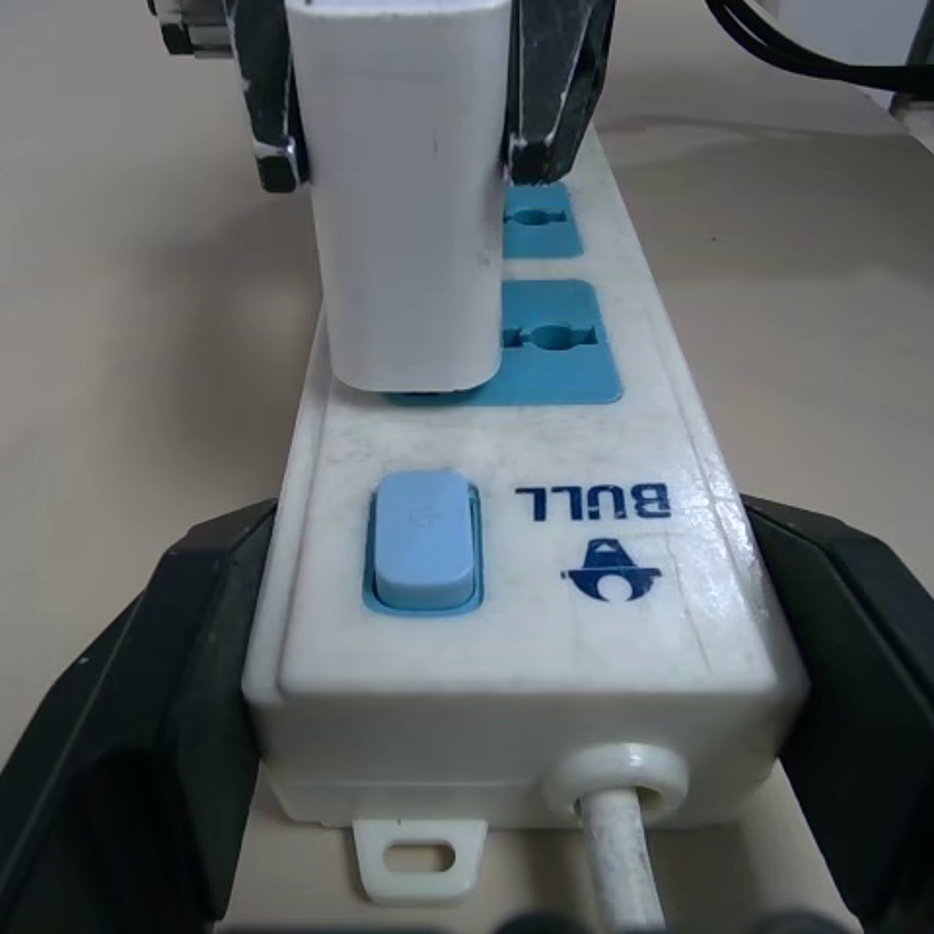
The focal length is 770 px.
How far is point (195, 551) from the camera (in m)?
0.08
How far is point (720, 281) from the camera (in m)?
0.18
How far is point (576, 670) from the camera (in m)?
0.07
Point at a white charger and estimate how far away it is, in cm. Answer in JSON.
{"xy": [399, 195], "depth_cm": 8.3}
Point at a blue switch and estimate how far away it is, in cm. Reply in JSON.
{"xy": [423, 541], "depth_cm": 8.3}
